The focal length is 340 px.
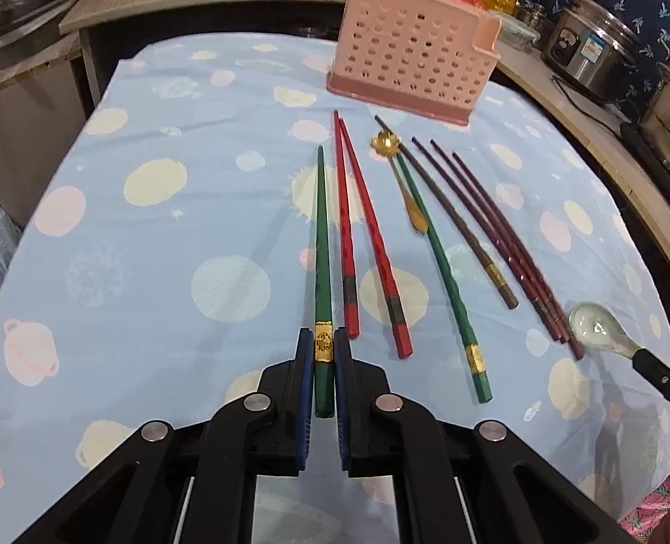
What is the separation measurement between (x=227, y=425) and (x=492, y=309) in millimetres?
215

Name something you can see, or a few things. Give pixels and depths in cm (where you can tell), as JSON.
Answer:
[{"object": "pink perforated utensil basket", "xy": [409, 54], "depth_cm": 29.9}, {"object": "green chopstick", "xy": [321, 245], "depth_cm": 22.3}, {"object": "rice cooker", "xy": [590, 48]}, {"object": "counter", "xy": [595, 136], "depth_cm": 45.6}, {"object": "small gold spoon", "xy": [399, 180], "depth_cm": 28.2}, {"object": "blue cloth", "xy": [158, 245], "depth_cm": 19.9}]

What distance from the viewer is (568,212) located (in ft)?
1.085

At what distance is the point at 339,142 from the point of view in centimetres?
29.0

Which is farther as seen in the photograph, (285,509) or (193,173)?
(193,173)

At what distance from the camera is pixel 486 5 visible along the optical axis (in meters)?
0.710

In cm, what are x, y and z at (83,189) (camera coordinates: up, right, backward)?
(6.3, -19.9, -20.6)

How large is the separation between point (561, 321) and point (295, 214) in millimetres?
236

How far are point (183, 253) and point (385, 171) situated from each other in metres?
0.182

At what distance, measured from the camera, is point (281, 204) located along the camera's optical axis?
0.239 metres

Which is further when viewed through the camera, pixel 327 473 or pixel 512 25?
pixel 512 25

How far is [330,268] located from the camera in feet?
0.720

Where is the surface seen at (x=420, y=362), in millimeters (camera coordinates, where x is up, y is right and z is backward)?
(-55, 52, -197)

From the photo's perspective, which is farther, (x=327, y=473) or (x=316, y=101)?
(x=316, y=101)

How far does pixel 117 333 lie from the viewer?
16.3 cm

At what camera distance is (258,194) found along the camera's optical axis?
0.785ft

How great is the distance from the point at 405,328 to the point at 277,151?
0.582 ft

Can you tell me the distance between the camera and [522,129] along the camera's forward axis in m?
0.419
